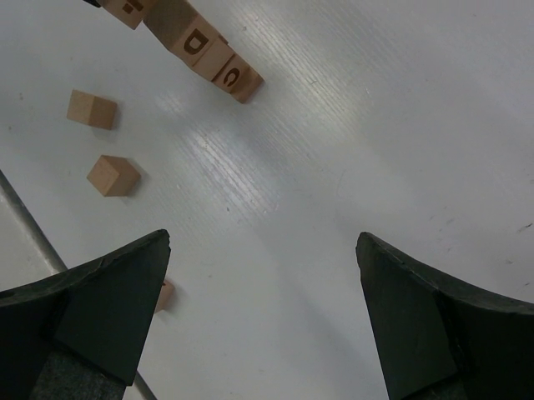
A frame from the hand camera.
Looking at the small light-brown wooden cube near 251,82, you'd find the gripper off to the right in this shot.
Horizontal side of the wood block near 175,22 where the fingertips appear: right
